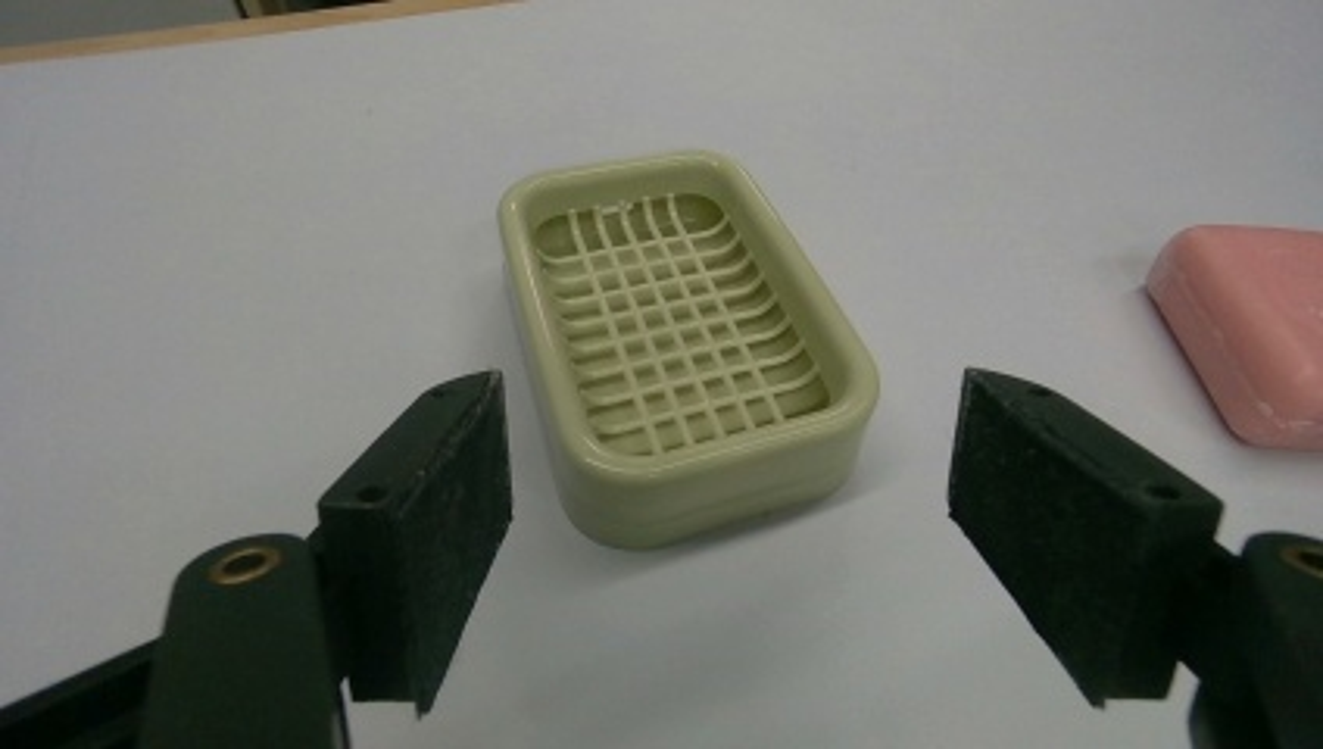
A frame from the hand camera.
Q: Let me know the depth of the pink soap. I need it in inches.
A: 8in
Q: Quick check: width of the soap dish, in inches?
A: 3in
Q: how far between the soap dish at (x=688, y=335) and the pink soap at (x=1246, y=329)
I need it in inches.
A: 7in
